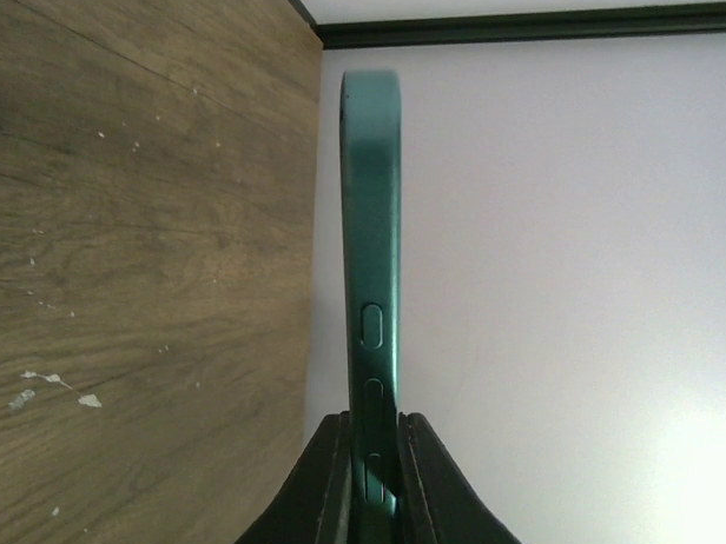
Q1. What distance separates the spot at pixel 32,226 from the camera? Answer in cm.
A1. Looks like 27.1 cm.

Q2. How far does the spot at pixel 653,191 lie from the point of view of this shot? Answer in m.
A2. It's 0.632 m away.

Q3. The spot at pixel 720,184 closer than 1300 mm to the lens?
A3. Yes

